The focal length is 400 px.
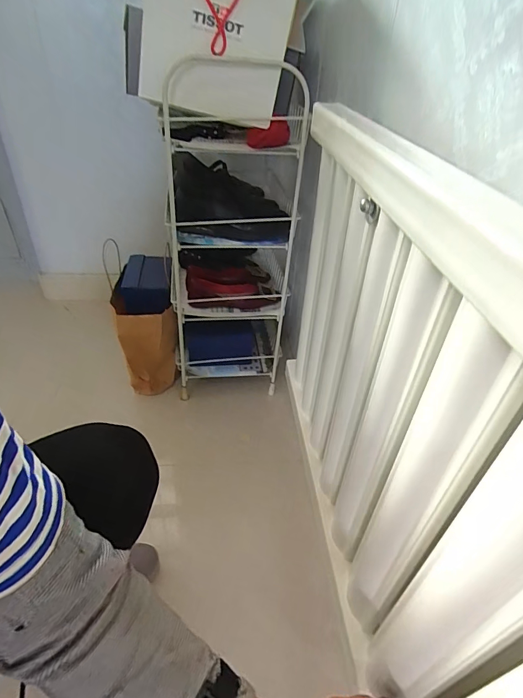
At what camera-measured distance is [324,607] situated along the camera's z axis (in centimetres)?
76.3

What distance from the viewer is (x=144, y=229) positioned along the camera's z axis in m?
1.43

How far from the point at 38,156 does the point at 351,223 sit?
1303mm

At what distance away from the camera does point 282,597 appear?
0.80 meters

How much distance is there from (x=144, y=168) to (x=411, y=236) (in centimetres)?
118.4

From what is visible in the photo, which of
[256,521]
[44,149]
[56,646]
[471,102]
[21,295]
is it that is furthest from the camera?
[21,295]

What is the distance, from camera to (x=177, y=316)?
101.7 cm

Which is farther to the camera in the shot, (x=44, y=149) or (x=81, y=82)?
(x=44, y=149)

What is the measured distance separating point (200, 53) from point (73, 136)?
0.79 metres

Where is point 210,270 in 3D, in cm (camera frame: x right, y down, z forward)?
(-14.4, -22.1, 111.6)

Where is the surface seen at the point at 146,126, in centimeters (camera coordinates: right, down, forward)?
(-33.6, -65.1, 115.7)

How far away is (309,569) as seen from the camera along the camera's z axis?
838 millimetres

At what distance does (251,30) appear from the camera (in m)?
0.64

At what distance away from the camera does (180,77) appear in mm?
727

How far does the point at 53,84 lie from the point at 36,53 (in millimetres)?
78

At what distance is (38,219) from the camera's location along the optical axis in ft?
4.66

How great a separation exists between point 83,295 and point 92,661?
137.9cm

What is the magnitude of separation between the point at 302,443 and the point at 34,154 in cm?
132.6

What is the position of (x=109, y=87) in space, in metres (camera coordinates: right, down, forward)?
(-0.428, -0.738, 1.114)

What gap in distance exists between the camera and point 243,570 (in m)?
0.85

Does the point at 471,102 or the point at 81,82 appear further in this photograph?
the point at 81,82

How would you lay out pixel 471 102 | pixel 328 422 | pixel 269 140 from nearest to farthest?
pixel 471 102
pixel 328 422
pixel 269 140

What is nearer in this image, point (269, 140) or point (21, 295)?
point (269, 140)
